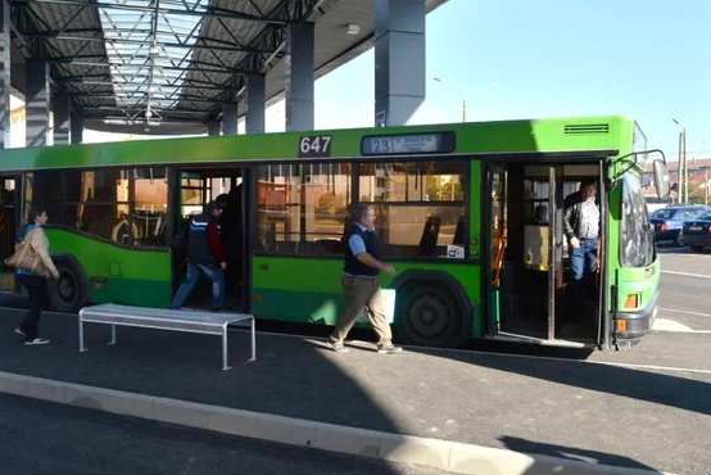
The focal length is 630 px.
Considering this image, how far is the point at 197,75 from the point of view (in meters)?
34.8

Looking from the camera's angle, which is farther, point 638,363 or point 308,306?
point 308,306

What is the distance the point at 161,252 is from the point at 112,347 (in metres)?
1.89

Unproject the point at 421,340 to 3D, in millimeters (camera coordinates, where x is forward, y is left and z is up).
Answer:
(8367, -873, -1356)

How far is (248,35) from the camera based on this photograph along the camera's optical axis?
27.1 metres

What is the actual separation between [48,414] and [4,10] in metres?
17.8

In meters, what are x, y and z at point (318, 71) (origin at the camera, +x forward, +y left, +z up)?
(31.06, 1.79, 8.18)

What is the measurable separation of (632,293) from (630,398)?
155cm

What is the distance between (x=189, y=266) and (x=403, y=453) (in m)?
5.50

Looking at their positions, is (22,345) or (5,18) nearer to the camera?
(22,345)

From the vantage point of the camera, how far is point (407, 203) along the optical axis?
323 inches

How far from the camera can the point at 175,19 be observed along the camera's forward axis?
24364 millimetres

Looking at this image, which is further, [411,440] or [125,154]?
[125,154]

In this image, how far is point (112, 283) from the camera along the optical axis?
10461mm

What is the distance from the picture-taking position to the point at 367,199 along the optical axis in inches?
334

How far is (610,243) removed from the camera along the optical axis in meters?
7.13

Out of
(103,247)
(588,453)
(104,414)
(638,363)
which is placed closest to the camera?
(588,453)

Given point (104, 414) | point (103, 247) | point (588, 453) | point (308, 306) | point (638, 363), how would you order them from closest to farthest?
point (588, 453)
point (104, 414)
point (638, 363)
point (308, 306)
point (103, 247)

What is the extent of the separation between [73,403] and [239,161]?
415cm

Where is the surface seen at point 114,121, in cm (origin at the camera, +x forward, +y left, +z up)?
(5140, 1923, 932)

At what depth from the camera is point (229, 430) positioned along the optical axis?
5.55 meters

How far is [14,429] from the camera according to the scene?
18.5 ft

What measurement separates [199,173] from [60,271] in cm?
308
